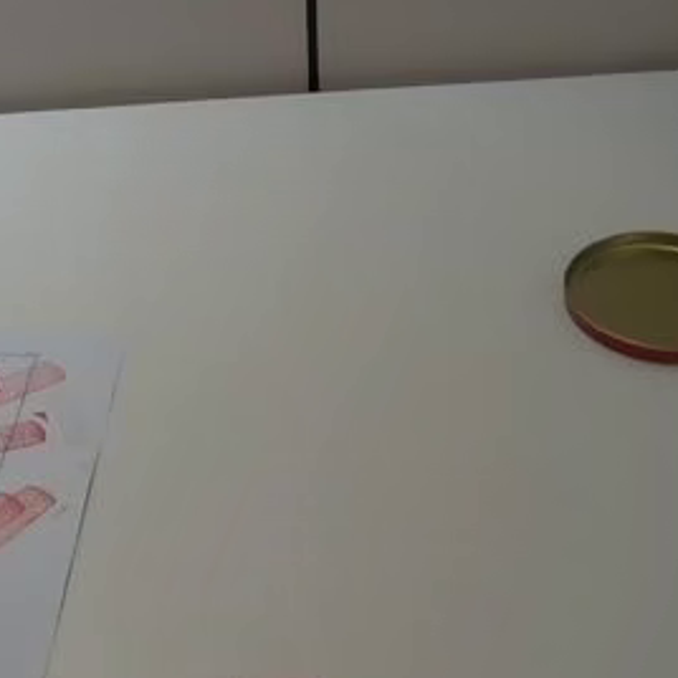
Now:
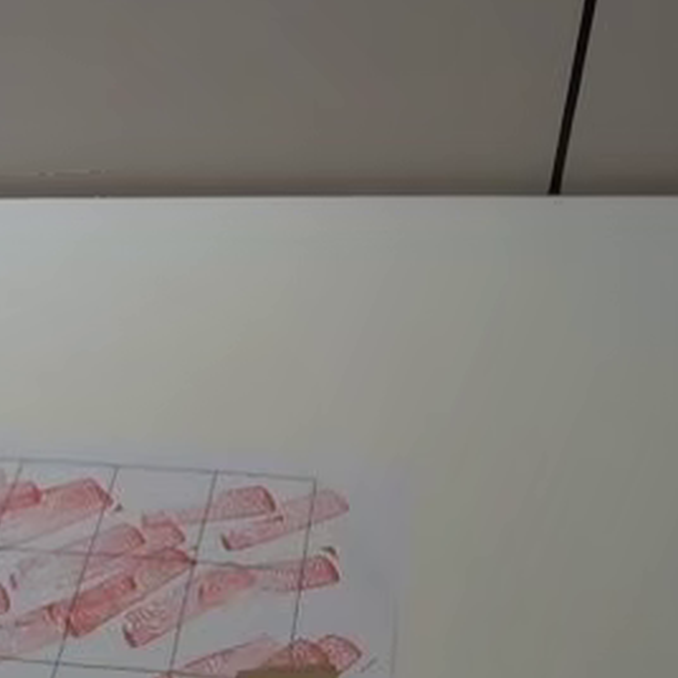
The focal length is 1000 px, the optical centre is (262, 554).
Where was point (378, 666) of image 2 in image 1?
[69, 511]
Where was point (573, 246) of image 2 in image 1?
[315, 134]
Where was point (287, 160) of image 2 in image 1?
[45, 73]
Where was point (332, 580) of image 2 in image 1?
[39, 440]
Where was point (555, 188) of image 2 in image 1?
[311, 86]
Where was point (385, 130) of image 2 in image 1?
[133, 35]
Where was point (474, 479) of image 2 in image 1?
[188, 344]
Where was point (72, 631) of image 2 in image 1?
out of view
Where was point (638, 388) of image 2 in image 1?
[358, 253]
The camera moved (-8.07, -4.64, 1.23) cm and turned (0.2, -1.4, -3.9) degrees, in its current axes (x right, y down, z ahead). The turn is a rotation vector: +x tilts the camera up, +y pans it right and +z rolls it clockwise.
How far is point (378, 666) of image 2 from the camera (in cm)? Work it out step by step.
In image 1: (69, 511)
Lens distortion: small
Without the rotation = (69, 511) rotated by (-0.2, 1.4, 3.9) degrees = (97, 503)
Shift in x = 97 − 378 = -281 px
Pixels from centre = 97 − 262 = -165 px
Depth = (focal length × move right − pixels from centre × move ahead) / shift = (1000 × (-8.07) − (-165) × 1.23) / (-281) = (-8070 − (-202.95)) / (-281) = -7867.05 / (-281) = 28.0 cm
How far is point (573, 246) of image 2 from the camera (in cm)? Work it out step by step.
In image 1: (315, 134)
Lens distortion: small
Without the rotation = (315, 134) rotated by (-0.2, 1.4, 3.9) degrees = (368, 143)
Shift in x = 368 − 573 = -205 px
Pixels from centre = 368 − 262 = 106 px
Depth = (focal length × move right − pixels from centre × move ahead) / shift = (1000 × (-8.07) − 106 × 1.23) / (-205) = (-8070 − 130.38) / (-205) = -8200.38 / (-205) = 40.0 cm
